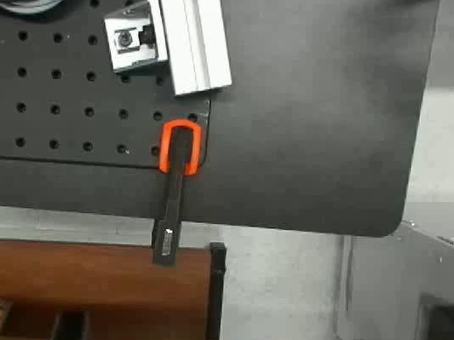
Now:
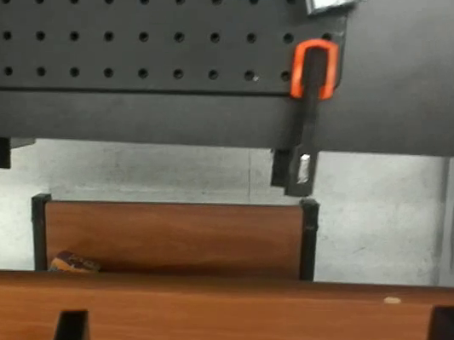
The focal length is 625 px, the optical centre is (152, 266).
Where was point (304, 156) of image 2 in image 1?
[167, 230]
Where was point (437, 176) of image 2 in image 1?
hidden
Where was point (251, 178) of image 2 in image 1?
hidden
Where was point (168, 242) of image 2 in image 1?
[81, 281]
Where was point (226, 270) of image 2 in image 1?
[137, 310]
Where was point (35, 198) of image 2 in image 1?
out of view
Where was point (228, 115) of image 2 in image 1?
[103, 185]
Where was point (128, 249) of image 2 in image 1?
[41, 287]
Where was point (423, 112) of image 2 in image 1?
[283, 189]
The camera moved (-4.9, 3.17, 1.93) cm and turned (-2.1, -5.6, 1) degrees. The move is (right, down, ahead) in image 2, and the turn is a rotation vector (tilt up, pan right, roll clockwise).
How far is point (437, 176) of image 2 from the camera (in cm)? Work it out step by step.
Same point in image 1: hidden, so can't triangulate
Depth ≈ 111.5 cm
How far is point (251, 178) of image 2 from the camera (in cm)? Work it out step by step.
Same point in image 1: hidden, so can't triangulate
Depth ≈ 115.8 cm
